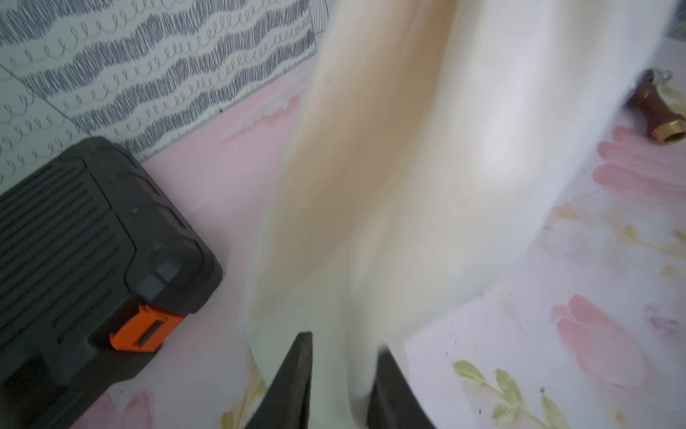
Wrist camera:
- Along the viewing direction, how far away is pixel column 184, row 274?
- 22.2 cm
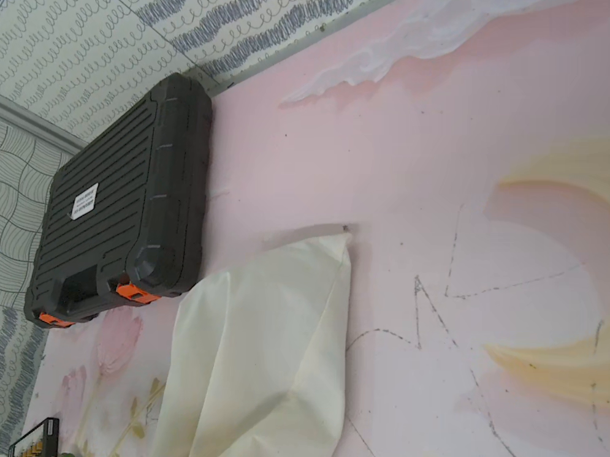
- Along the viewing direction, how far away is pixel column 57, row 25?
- 53.3 cm
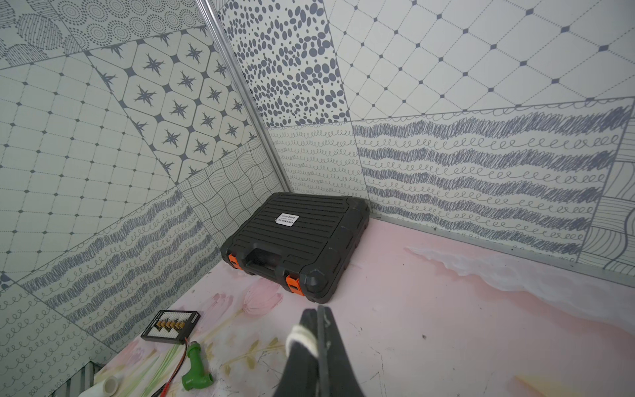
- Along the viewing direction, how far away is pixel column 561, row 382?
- 28.7 cm
